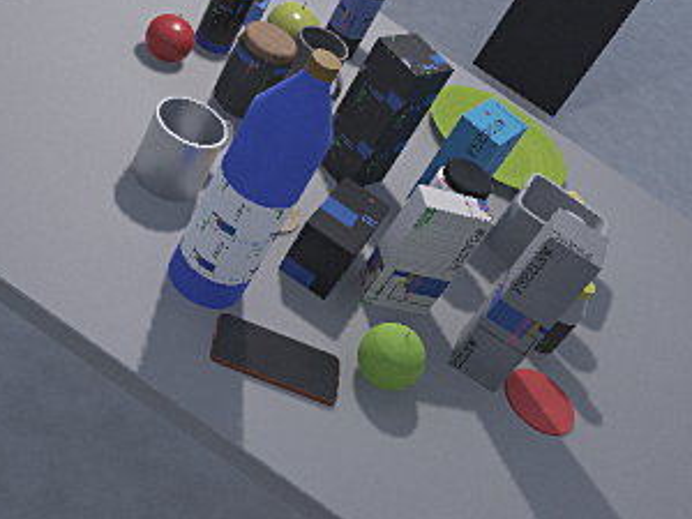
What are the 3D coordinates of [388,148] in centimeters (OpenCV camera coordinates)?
(5.6, -14.5, 140.2)

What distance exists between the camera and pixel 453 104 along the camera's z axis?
1.693 meters

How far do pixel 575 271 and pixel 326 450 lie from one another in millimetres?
325

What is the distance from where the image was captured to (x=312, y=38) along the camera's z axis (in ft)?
5.045

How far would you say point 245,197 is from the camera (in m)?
1.053

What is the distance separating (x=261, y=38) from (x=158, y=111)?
22.6cm

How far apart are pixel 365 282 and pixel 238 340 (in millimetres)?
205

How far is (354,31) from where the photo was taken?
1622 millimetres

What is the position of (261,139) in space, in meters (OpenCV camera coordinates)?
(-0.080, -0.114, 1.014)

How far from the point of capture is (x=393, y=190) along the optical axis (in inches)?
57.86

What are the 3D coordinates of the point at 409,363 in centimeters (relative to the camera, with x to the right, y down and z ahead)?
(6.7, 11.0, 114.8)

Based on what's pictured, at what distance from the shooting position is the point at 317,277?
123.3cm

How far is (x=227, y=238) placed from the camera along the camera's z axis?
1087 mm

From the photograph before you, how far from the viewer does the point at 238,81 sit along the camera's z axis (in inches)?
54.38

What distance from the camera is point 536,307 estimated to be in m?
1.188

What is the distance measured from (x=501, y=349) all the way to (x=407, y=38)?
16.32 inches
